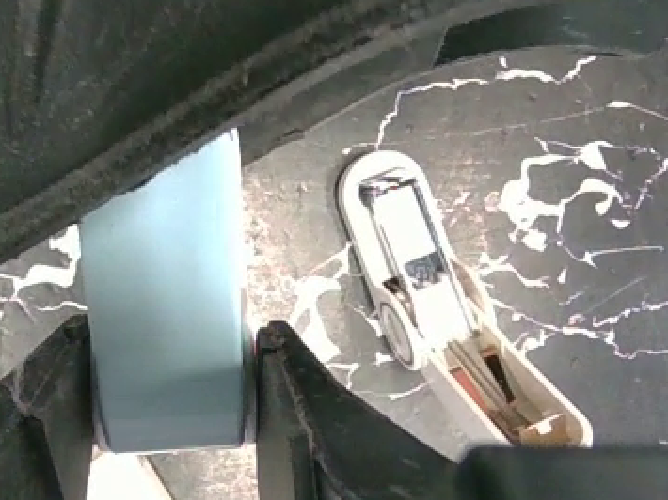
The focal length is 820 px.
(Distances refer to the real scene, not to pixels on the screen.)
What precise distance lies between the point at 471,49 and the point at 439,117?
0.336 ft

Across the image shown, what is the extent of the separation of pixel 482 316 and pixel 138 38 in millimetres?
191

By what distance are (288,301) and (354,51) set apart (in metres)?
0.194

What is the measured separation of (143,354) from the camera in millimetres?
118

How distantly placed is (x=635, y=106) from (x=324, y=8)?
23.9 centimetres

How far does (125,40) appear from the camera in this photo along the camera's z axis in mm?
75

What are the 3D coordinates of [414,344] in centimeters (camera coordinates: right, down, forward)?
(2.3, 2.8, 24.4)

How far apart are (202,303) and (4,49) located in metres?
0.050

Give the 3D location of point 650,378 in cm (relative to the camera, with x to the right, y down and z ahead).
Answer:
(10.5, 4.3, 29.3)

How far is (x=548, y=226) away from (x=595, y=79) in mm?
51

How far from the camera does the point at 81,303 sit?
0.243 m

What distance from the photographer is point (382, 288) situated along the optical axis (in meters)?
0.253

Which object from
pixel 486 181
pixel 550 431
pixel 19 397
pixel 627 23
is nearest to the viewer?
pixel 19 397

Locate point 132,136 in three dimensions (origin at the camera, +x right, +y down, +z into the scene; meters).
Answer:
(-0.020, -0.011, 0.078)

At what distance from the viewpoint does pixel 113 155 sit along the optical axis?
7.9 cm

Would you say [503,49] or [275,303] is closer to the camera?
[503,49]

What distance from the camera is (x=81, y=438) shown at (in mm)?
127

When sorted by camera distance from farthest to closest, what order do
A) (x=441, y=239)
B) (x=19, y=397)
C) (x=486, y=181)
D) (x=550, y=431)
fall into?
(x=486, y=181) > (x=441, y=239) > (x=550, y=431) > (x=19, y=397)

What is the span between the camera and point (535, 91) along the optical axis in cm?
27.7

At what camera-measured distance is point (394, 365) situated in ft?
0.886

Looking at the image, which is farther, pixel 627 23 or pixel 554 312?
pixel 554 312

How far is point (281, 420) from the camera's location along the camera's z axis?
10.9 cm
